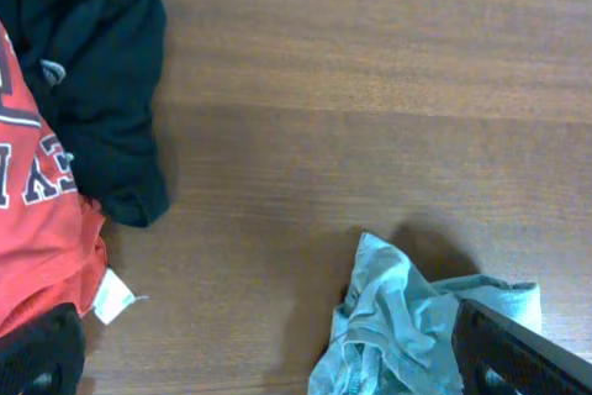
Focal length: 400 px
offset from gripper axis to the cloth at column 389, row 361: Right 93 mm / down 191 mm
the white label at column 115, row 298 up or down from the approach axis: Down
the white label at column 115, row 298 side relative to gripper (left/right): Left
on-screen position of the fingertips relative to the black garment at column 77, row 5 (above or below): Below
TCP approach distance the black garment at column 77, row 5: 255 mm
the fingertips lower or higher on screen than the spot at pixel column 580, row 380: Higher
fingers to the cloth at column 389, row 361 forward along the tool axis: 147 mm
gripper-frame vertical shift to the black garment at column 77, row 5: Up 59 mm
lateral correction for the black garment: Left
